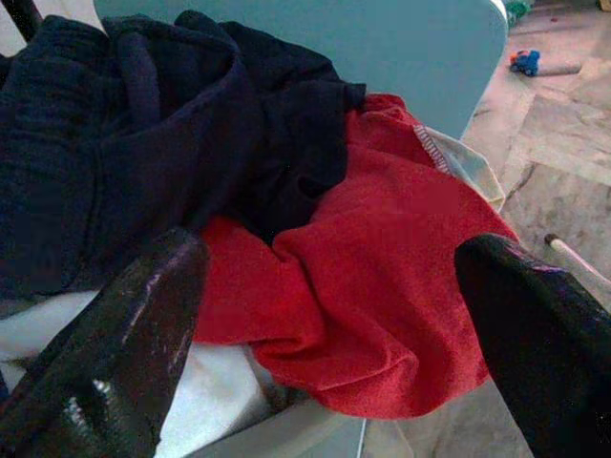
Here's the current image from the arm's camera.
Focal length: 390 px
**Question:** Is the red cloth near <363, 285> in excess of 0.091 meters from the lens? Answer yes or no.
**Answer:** Yes

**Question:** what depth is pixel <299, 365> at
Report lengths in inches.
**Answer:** About 5.7 inches

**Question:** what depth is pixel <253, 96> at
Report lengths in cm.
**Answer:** About 21.1 centimeters

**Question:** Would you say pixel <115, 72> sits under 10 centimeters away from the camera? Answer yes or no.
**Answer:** No

